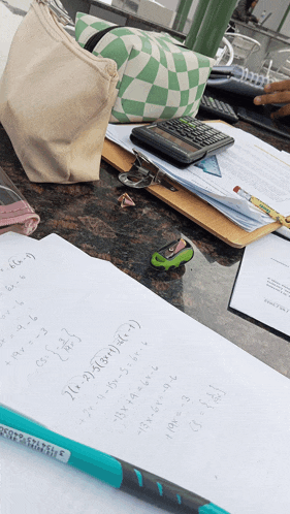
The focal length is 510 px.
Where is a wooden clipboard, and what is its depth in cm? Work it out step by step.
Position in the image: (191, 203)
Edges: (102, 152), (253, 241)
Apparent span = √((253 − 102)² + (241 − 152)²) = 175 px
Real span ≈ 20.3 cm
Depth = focal length × real span ÷ apparent span = 510 × 20.3 ÷ 175 = 59.2 cm
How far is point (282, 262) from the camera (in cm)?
57.8
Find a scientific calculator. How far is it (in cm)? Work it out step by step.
Position in the image: (181, 139)
Edges: (130, 136), (233, 142)
Apparent span = √((233 − 130)² + (142 − 136)²) = 103 px
Real span ≈ 13.2 cm
Depth = focal length × real span ÷ apparent span = 510 × 13.2 ÷ 103 = 65.4 cm
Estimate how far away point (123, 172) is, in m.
0.609
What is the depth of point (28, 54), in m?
0.561
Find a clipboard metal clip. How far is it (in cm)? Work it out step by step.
Position in the image: (145, 174)
Edges: (120, 173), (176, 189)
Apparent span = √((176 − 120)² + (189 − 173)²) = 58 px
Real span ≈ 7.0 cm
Depth = focal length × real span ÷ apparent span = 510 × 7.0 ÷ 58 = 61.6 cm
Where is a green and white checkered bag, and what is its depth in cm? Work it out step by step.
Position in the image: (147, 70)
Edges: (75, 22), (198, 105)
Apparent span = √((198 − 75)² + (105 − 22)²) = 148 px
Real span ≈ 20.3 cm
Depth = focal length × real span ÷ apparent span = 510 × 20.3 ÷ 148 = 70.0 cm
